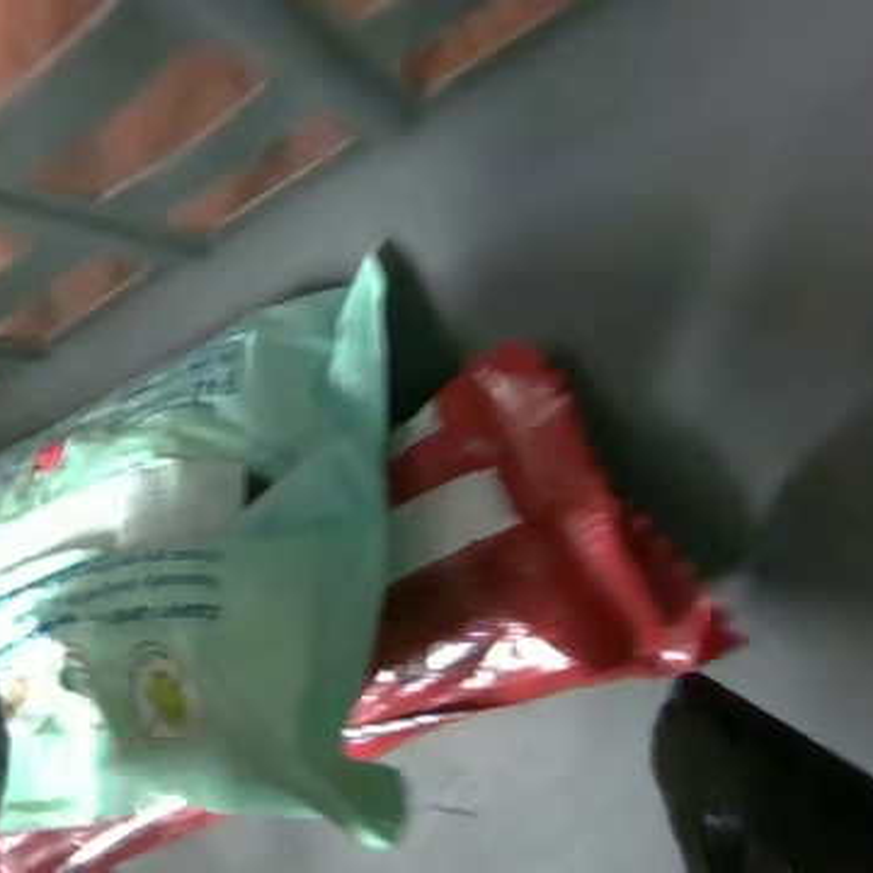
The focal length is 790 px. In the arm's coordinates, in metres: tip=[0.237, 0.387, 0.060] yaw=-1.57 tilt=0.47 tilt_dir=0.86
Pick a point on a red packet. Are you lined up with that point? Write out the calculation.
Red packet: at (541, 558)
Going straight down, the gripper lands at: (319, 717)
Gap right in the image ≈ 0.024 m
Gap up in the image ≈ 0.018 m
Image right, in the arm's axes = (cos(yaw), sin(yaw)) = (cos(-1.57), sin(-1.57)) = (0.001, -1.000)
Image up, in the arm's axes = (-sin(yaw), cos(yaw)) = (1.000, 0.001)
Move = gap right × image right + gap up × image up = 0.024 × (0.001, -1.000) + 0.018 × (1.000, 0.001) = (0.018, -0.024) m
Goal = tip + move = (0.237, 0.387) + (0.018, -0.024) = (0.255, 0.363) m
Length of the move = √(0.018² + (-0.024)²) = 0.030 m
Lined up (within 0.02 m)? 0.030 ≥ 0.02, so no
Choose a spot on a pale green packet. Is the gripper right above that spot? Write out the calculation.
Pale green packet: at (107, 655)
Going straight down, the gripper lands at: (319, 717)
Gap right in the image ≈ -0.021 m
Gap up in the image ≈ 0.009 m
Image right, in the arm's axes = (cos(yaw), sin(yaw)) = (cos(-1.57), sin(-1.57)) = (0.001, -1.000)
Image up, in the arm's axes = (-sin(yaw), cos(yaw)) = (1.000, 0.001)
Move = gap right × image right + gap up × image up = -0.021 × (0.001, -1.000) + 0.009 × (1.000, 0.001) = (0.009, 0.021) m
Goal = tip + move = (0.237, 0.387) + (0.009, 0.021) = (0.246, 0.408) m
Length of the move = √(0.009² + 0.021²) = 0.023 m
Lined up (within 0.02 m)? 0.023 ≥ 0.02, so no
